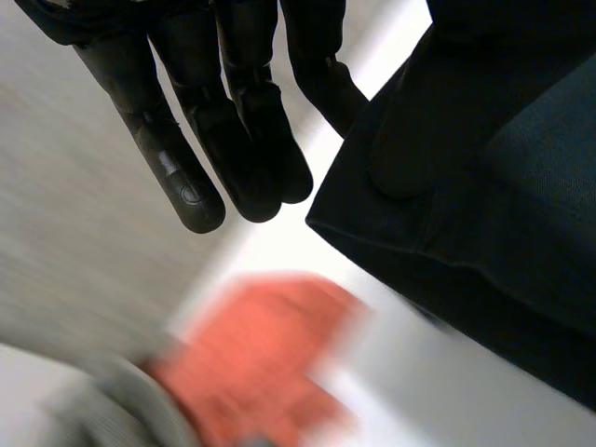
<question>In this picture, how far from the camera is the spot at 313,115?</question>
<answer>689 mm</answer>
